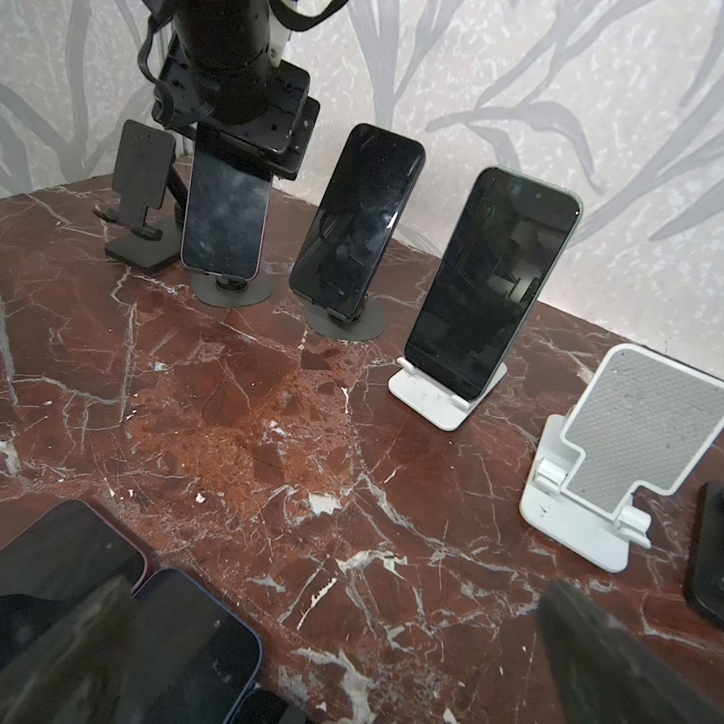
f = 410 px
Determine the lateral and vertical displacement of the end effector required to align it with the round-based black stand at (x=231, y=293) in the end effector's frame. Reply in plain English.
The sideways and vertical offset from the gripper's axis to the round-based black stand at (x=231, y=293) is 0.109 m to the left and 0.038 m down.
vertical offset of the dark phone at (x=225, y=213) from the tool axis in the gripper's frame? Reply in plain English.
The gripper's vertical error to the dark phone at (x=225, y=213), expressed in its own frame, is 0.038 m up.
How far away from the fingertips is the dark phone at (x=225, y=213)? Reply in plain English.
Around 0.337 m to the dark phone at (x=225, y=213).
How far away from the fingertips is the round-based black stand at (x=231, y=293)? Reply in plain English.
Around 0.362 m to the round-based black stand at (x=231, y=293).
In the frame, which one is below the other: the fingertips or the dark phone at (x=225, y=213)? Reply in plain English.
The fingertips appear below the dark phone at (x=225, y=213) in the frame.
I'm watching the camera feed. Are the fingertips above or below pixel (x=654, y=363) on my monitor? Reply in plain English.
The fingertips appear below pixel (x=654, y=363) in the image.
